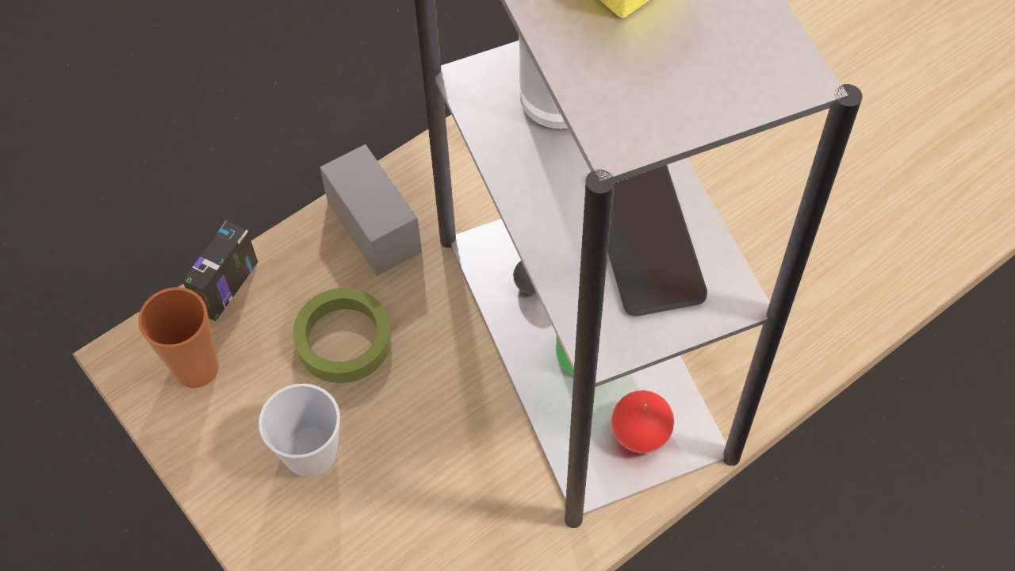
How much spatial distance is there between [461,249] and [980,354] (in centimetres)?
101.4

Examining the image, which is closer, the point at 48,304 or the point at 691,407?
the point at 691,407

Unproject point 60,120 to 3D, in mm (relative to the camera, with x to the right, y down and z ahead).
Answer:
(-775, -287, 2406)

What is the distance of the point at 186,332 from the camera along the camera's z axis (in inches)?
57.17

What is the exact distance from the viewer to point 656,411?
53.89 inches

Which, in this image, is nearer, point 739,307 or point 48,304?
point 739,307

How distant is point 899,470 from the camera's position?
206.2 centimetres

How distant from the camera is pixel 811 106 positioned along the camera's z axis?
889mm

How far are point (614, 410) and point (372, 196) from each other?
35.0 centimetres

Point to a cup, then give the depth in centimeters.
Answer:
[301, 428], 142.9 centimeters

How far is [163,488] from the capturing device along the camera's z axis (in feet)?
6.770

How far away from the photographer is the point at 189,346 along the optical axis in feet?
4.487

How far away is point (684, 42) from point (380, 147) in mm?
1491

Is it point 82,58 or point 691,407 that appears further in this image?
point 82,58

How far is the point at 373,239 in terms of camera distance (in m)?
1.465

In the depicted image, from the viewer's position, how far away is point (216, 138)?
2382 mm

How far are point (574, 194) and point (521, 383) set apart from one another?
302 millimetres

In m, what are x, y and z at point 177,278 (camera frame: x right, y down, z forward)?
(-0.534, -0.011, 2.244)
